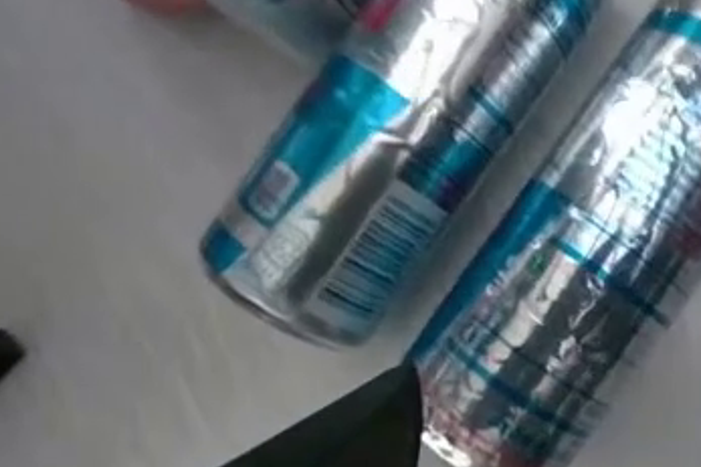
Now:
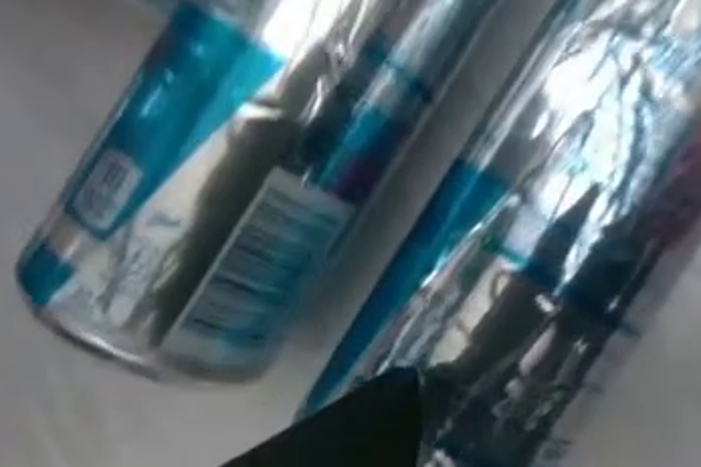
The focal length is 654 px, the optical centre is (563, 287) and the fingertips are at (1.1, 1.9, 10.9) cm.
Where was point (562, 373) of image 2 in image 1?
[605, 346]
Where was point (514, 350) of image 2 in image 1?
[569, 324]
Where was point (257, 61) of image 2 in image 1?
[387, 100]
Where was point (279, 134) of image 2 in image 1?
[400, 154]
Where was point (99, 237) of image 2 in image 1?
[266, 225]
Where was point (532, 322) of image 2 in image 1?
[584, 303]
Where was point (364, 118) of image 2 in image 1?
[462, 145]
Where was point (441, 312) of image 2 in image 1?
[514, 293]
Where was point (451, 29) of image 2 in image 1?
[531, 79]
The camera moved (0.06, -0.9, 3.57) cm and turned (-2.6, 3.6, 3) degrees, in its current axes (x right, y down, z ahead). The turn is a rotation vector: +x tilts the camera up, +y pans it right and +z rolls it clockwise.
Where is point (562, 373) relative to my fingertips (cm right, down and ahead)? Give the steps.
Same point in image 1: (605, 346)
Lens distortion: small
Corrected for the turn = (605, 346) rotated by (2.6, -3.6, -3) degrees = (566, 315)
Parallax in y = 315 − 373 = -58 px
Pixels from centre = 315 − 287 = 28 px
Depth = (focal length × move down − pixels from centre × move ahead) / parallax = (654 × (-0.9) − 28 × 3.57) / (-58) = (-588.6 − 99.96) / (-58) = -688.56 / (-58) = 11.9 cm
Right of the camera = (x − centre x) × depth / focal length = (562 − 563) × 11.9 / 654 = 0.0 cm
Down from the camera = (y − centre y) × depth / focal length = (373 − 287) × 11.9 / 654 = 1.6 cm
Offset = (right, down, depth) − fingertips = (0.0, 1.6, 11.9) − (1.1, 1.9, 10.9) = (-1.1, -0.3, 1.0) cm
Would closing now pinch that exact spot? maybe
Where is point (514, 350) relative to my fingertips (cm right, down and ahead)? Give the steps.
Same point in image 1: (569, 324)
Lens distortion: small
Corrected for the turn = (569, 324) rotated by (2.6, -3.6, -3) degrees = (529, 295)
Parallax in y = 295 − 350 = -55 px
Pixels from centre = 295 − 287 = 8 px
Depth = (focal length × move down − pixels from centre × move ahead) / parallax = (654 × (-0.9) − 8 × 3.57) / (-55) = (-588.6 − 28.56) / (-55) = -617.16 / (-55) = 11.2 cm
Right of the camera = (x − centre x) × depth / focal length = (514 − 563) × 11.2 / 654 = -0.8 cm
Down from the camera = (y − centre y) × depth / focal length = (350 − 287) × 11.2 / 654 = 1.1 cm
Offset = (right, down, depth) − fingertips = (-0.8, 1.1, 11.2) − (1.1, 1.9, 10.9) = (-1.9, -0.8, 0.3) cm
Would closing now pinch that exact spot? maybe
